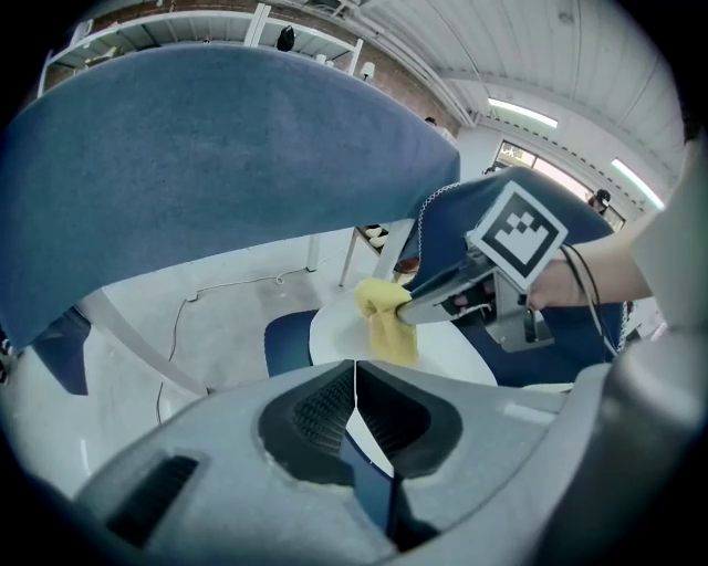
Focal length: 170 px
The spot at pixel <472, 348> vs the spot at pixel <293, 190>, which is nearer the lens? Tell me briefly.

The spot at pixel <293, 190>, by the look of it.

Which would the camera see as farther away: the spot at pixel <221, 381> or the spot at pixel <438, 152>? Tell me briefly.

I'd go with the spot at pixel <221, 381>.

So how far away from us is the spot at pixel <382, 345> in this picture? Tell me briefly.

The camera is 9.2 in from the spot at pixel <382, 345>.

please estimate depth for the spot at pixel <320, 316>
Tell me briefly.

About 11.9 in from the camera.

